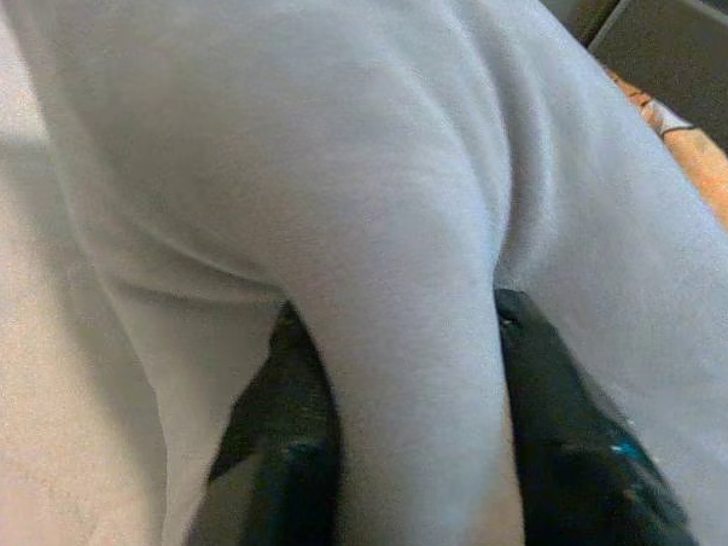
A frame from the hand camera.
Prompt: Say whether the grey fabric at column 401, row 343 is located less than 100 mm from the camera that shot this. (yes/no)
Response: Yes.

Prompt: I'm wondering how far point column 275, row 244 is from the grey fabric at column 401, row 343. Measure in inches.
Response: About 0.8 in.

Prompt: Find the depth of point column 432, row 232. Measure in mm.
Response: Depth: 62 mm.

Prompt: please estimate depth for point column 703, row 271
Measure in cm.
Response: Close to 9.7 cm.

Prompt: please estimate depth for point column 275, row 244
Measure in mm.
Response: Maybe 64 mm.

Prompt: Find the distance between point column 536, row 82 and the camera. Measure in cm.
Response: 9.6 cm or so.

